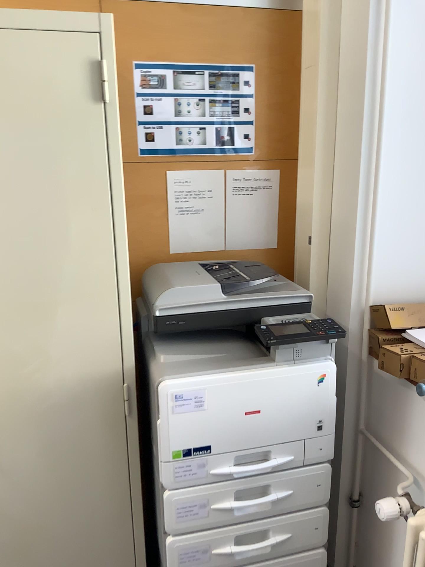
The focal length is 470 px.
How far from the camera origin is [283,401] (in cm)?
125

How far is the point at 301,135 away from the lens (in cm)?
166

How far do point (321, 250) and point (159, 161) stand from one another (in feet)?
2.09

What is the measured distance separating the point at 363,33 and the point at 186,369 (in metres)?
1.06

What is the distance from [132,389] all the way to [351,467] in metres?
0.88

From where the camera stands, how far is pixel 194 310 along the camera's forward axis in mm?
1303

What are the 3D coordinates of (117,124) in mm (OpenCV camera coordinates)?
(-231, -375, 1155)

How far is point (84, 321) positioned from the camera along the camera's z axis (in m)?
1.19

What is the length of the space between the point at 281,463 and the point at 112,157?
0.91m

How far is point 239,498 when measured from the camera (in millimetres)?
1309

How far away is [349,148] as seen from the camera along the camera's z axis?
1425 millimetres

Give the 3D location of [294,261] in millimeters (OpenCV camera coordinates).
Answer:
(308, -59, 1751)

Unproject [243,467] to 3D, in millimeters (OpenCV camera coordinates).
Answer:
(86, 515, 1276)

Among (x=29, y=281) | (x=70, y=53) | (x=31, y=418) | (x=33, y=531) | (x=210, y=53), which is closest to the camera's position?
(x=70, y=53)

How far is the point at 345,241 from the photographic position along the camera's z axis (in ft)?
4.89

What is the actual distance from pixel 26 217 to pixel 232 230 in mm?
847

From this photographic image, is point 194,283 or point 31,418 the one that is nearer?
point 31,418

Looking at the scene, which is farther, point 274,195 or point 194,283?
point 274,195

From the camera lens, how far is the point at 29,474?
4.09 ft

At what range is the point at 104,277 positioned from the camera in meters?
1.18

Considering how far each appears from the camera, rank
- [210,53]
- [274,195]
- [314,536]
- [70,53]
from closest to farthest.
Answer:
[70,53]
[314,536]
[210,53]
[274,195]

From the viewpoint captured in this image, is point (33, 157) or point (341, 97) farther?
point (341, 97)

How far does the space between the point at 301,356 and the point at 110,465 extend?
61 cm
